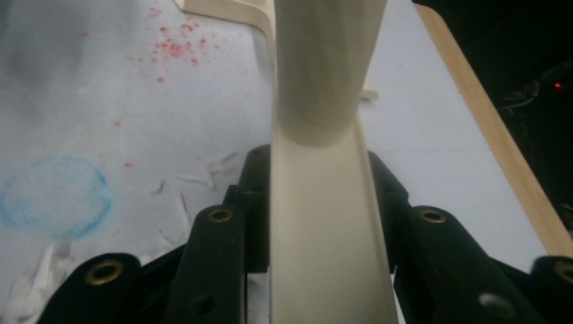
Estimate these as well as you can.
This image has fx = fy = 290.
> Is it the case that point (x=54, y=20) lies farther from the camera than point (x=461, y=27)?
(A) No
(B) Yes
A
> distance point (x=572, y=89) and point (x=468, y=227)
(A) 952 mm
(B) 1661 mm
B
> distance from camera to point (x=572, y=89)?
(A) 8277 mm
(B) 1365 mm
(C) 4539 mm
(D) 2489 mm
B
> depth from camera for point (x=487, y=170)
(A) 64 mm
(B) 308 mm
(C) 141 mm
B
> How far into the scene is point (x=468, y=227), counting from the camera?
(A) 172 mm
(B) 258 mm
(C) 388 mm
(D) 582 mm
B
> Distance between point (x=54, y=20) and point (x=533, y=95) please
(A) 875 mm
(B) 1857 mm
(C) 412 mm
B
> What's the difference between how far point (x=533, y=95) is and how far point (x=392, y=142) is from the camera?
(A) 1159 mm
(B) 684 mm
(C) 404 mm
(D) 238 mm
A
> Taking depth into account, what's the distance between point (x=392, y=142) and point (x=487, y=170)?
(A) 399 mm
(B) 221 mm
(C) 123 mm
C
